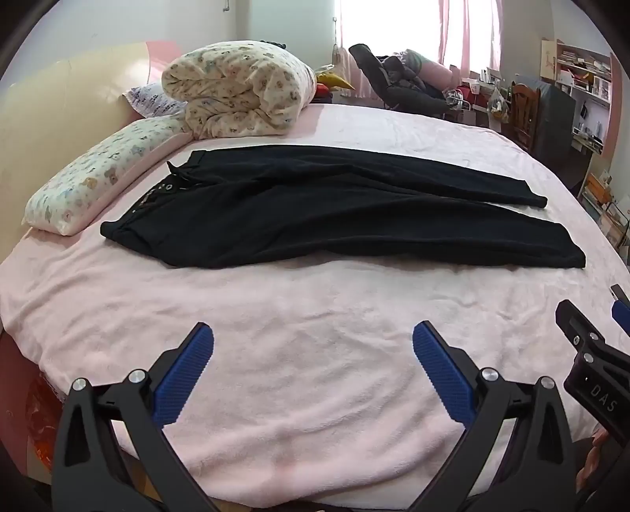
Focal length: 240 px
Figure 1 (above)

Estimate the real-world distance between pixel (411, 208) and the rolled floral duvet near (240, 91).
approx. 0.70 m
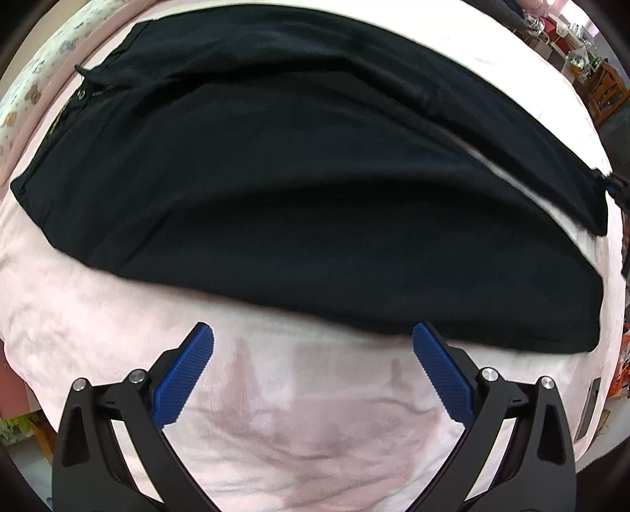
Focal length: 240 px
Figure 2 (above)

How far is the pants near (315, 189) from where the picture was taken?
approx. 0.14 m
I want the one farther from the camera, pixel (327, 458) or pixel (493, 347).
pixel (493, 347)
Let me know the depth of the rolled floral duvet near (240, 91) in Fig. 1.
approx. 0.64 m
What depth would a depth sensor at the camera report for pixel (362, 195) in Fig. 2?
approx. 0.14 m
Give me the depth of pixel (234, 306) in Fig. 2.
approx. 0.14 m
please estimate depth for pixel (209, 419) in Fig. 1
approx. 0.15 m
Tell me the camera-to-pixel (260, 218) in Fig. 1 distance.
approx. 0.34 m
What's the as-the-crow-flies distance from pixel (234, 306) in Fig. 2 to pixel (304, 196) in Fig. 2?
approx. 0.08 m
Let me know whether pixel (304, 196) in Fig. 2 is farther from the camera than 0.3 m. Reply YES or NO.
NO
